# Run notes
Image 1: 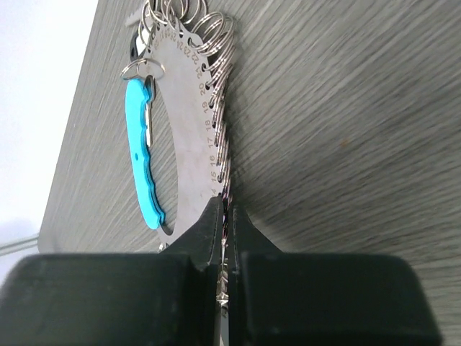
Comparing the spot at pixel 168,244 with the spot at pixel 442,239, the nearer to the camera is the spot at pixel 442,239.
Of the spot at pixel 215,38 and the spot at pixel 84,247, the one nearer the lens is the spot at pixel 215,38.
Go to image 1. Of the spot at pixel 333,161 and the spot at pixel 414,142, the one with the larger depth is the spot at pixel 333,161.
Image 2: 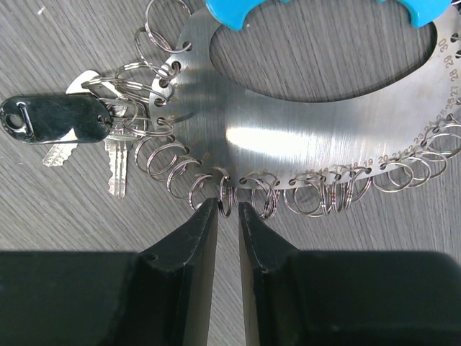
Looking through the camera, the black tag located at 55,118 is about 123mm away.
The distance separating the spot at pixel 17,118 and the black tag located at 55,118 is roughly 18mm.
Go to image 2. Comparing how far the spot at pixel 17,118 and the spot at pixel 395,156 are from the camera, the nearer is the spot at pixel 17,118.
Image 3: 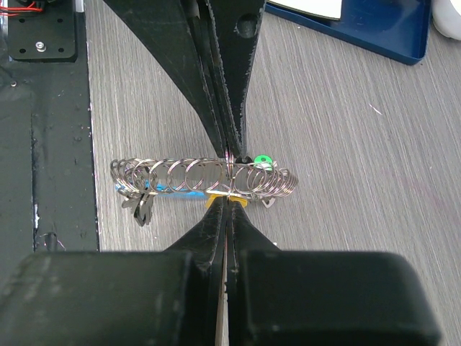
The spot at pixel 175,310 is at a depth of 35mm.
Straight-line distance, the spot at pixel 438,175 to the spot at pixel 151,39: 430mm.
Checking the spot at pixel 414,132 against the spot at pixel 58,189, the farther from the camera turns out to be the spot at pixel 414,132.
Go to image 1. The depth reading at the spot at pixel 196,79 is 150mm.
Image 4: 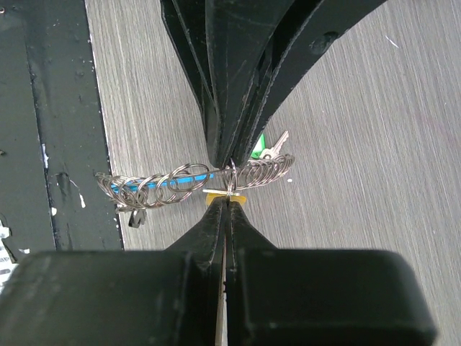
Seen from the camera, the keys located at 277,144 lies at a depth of 325mm.
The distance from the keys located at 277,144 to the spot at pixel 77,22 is 253mm.
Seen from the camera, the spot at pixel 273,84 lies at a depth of 95mm.
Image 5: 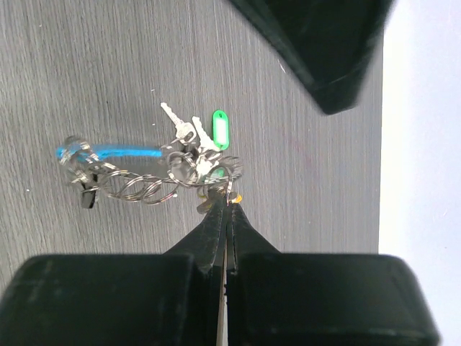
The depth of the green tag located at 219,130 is 339mm.
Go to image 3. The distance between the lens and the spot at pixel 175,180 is 162mm.
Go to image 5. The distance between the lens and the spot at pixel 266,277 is 33mm.
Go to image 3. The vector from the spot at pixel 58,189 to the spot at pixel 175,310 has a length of 316mm.
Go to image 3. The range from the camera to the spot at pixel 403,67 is 418mm.
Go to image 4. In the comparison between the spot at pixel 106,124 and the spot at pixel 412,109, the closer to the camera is the spot at pixel 106,124.
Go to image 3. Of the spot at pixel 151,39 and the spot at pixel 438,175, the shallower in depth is the spot at pixel 151,39.
